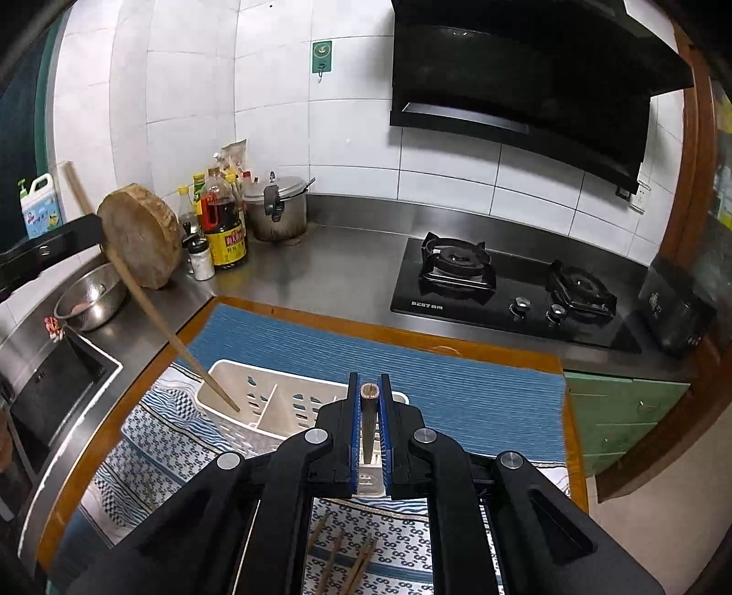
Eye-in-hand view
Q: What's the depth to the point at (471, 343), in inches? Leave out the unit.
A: 20.7
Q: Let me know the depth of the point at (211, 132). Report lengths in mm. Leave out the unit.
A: 747
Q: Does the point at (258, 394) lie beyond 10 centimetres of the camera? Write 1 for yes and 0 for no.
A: 1
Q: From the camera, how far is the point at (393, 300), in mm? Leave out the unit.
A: 647
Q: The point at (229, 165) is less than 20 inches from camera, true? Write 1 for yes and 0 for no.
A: 0
